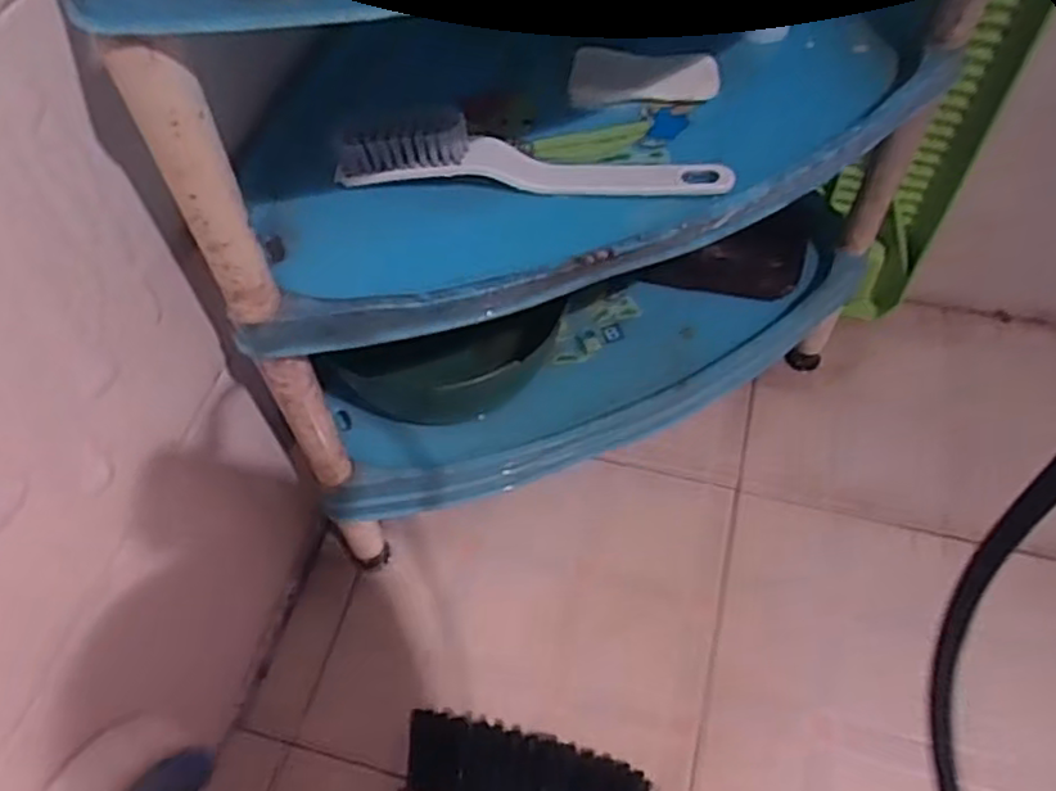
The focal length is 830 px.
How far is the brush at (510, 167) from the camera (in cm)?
47.9
